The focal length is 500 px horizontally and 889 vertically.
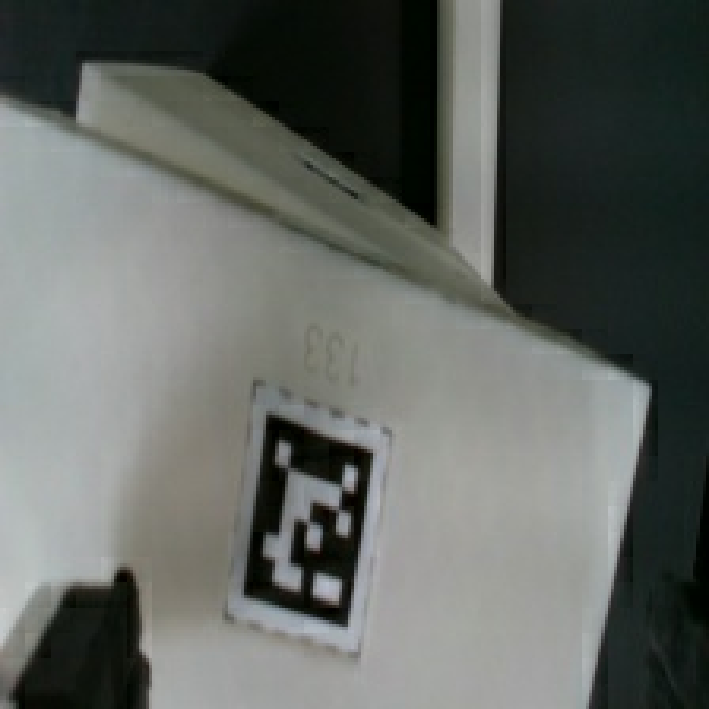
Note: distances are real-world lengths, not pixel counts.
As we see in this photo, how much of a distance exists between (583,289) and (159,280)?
0.803 ft

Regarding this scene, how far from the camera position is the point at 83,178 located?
0.256ft

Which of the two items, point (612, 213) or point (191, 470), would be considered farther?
point (612, 213)

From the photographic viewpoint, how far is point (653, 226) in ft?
0.885

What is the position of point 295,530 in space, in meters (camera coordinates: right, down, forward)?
(-0.011, 0.018, 0.089)

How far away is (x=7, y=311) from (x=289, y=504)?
0.048m

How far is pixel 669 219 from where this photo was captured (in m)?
0.270

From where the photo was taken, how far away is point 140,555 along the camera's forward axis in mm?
86

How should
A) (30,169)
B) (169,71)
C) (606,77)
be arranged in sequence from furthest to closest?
(606,77) → (169,71) → (30,169)

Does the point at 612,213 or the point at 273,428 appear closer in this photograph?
the point at 273,428

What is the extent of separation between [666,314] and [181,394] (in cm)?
27.9

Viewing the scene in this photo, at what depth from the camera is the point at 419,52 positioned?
0.244m

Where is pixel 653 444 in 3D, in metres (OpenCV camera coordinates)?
(0.170, 0.031, 0.290)

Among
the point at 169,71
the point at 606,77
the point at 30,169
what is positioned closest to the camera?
the point at 30,169

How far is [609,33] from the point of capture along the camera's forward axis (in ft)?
0.826

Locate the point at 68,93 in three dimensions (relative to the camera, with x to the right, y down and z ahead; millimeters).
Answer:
(-134, -66, 231)

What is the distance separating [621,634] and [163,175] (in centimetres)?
31.9

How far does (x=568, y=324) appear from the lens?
10.75 inches

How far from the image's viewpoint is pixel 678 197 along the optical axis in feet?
0.882

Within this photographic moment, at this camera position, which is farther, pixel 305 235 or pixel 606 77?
pixel 606 77

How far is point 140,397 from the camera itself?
0.083 m

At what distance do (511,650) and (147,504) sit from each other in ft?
0.225
